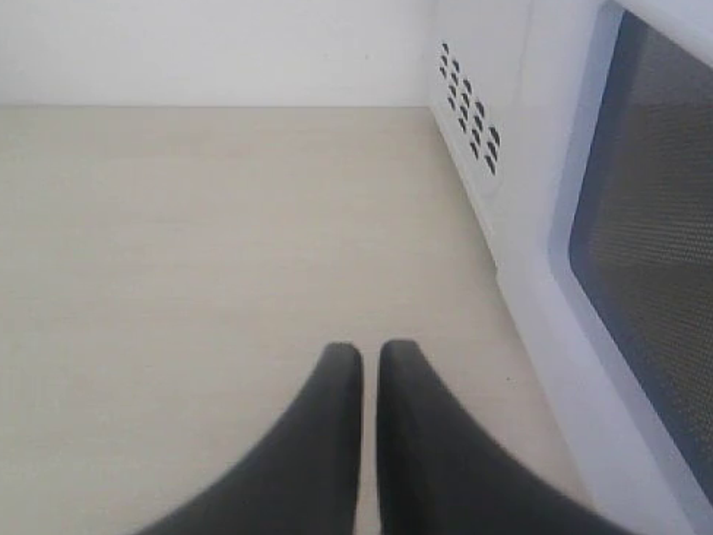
Now determine: the surface at x=406, y=287 or the surface at x=424, y=122, which is farther from the camera? Answer: surface at x=424, y=122
Estimate how far from the lens the surface at x=696, y=56 is. Use centimeters. Digits only. Answer: 21.8
How far into the scene is the surface at x=212, y=320, counting from the camera, in centimeters? Digits only. Answer: 43.2
Depth order question: does the surface at x=152, y=46 come after the surface at x=677, y=222 going away from the camera? Answer: yes
Work out how far the surface at x=260, y=165 is from the camera's viewpoint. Use centimeters. Digits only. Answer: 59.1
how far the surface at x=260, y=165 from the surface at x=406, y=287
Use centimeters. Digits only. Answer: 19.5
